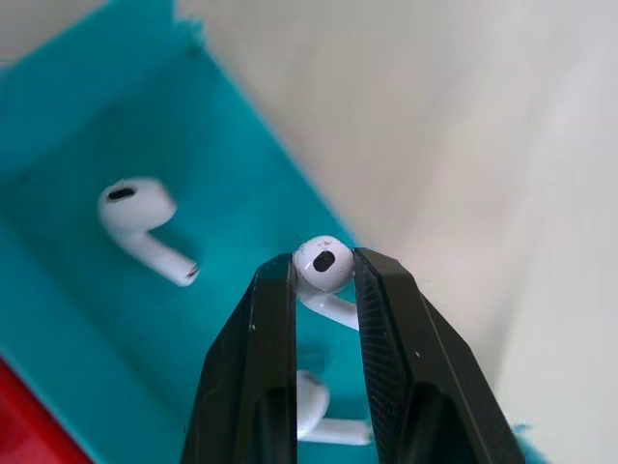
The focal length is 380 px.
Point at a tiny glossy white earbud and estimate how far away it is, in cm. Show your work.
Position in the image: (136, 205)
Edges: (117, 183), (187, 285)
Span in the image = sqrt((187 - 117)**2 + (285 - 183)**2) = 124 px
Real span ~ 3.5 cm
Distance = focal length * real span / span in the image = 380 * 3.5 / 124 = 10.7 cm
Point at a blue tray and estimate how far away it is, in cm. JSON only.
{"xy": [121, 99], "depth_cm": 11.1}
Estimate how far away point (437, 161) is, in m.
0.13
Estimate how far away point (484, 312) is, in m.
0.13
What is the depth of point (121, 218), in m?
0.10
